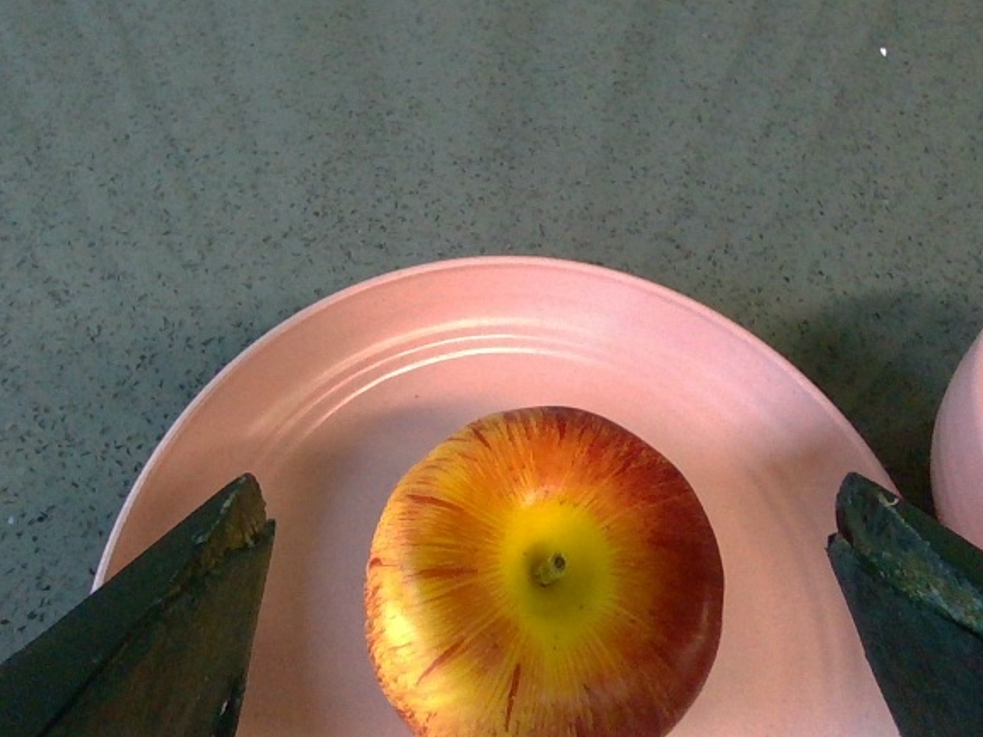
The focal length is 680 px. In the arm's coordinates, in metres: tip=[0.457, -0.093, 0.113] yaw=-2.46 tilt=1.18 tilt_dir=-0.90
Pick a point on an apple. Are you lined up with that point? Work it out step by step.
Apple: at (543, 587)
Going straight down, the gripper lands at: (520, 539)
Offset right in the picture ≈ 0.004 m
Offset up in the picture ≈ -0.007 m
Picture right, in the arm's axes = (cos(yaw), sin(yaw)) = (cos(-2.46), sin(-2.46)) = (-0.777, -0.630)
Picture up, in the arm's axes = (-sin(yaw), cos(yaw)) = (0.630, -0.777)
Move = offset right · picture right + offset up · picture up = 0.004 · (-0.777, -0.630) + (-0.007) · (0.630, -0.777) = (-0.008, 0.003) m
Goal = tip + move = (0.457, -0.093) + (-0.008, 0.003) = (0.449, -0.090) m
Distance to move = √((-0.008)² + 0.003²) = 0.009 m
Lined up (within 0.02 m)? 0.009 < 0.02, so yes
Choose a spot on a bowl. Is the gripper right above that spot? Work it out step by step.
Bowl: at (977, 459)
Going straight down, the gripper lands at: (520, 539)
Offset right in the picture ≈ 0.105 m
Offset up in the picture ≈ 0.028 m
Picture right, in the arm's axes = (cos(yaw), sin(yaw)) = (cos(-2.46), sin(-2.46)) = (-0.777, -0.630)
Picture up, in the arm's axes = (-sin(yaw), cos(yaw)) = (0.630, -0.777)
Move = offset right · picture right + offset up · picture up = 0.105 · (-0.777, -0.630) + 0.028 · (0.630, -0.777) = (-0.064, -0.088) m
Goal = tip + move = (0.457, -0.093) + (-0.064, -0.088) = (0.393, -0.181) m
Distance to move = √((-0.064)² + (-0.088)²) = 0.109 m
Lined up (within 0.02 m)? 0.109 ≥ 0.02, so no
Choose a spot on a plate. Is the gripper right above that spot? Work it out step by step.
Plate: at (362, 381)
Going straight down, the gripper lands at: (520, 539)
Offset right in the picture ≈ -0.038 m
Offset up in the picture ≈ 0.067 m
Picture right, in the arm's axes = (cos(yaw), sin(yaw)) = (cos(-2.46), sin(-2.46)) = (-0.777, -0.630)
Picture up, in the arm's axes = (-sin(yaw), cos(yaw)) = (0.630, -0.777)
Move = offset right · picture right + offset up · picture up = -0.038 · (-0.777, -0.630) + 0.067 · (0.630, -0.777) = (0.072, -0.028) m
Goal = tip + move = (0.457, -0.093) + (0.072, -0.028) = (0.529, -0.121) m
Distance to move = √(0.072² + (-0.028)²) = 0.077 m
Lined up (within 0.02 m)? 0.077 ≥ 0.02, so no
